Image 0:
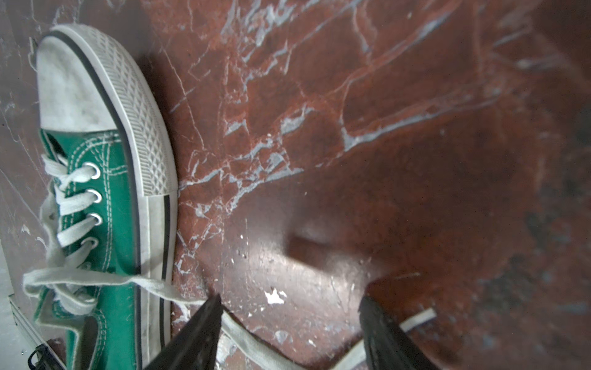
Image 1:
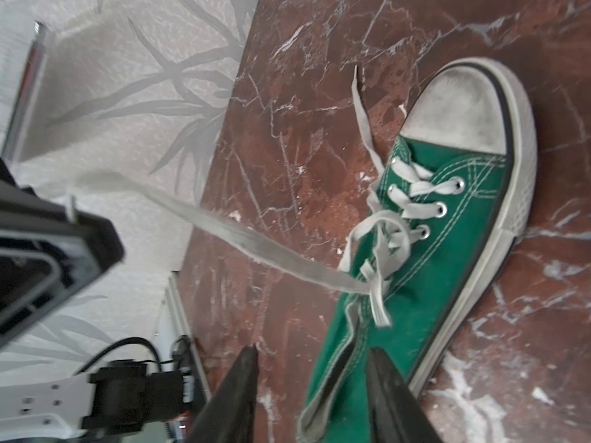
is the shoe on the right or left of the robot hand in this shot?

right

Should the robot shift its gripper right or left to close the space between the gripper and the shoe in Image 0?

left

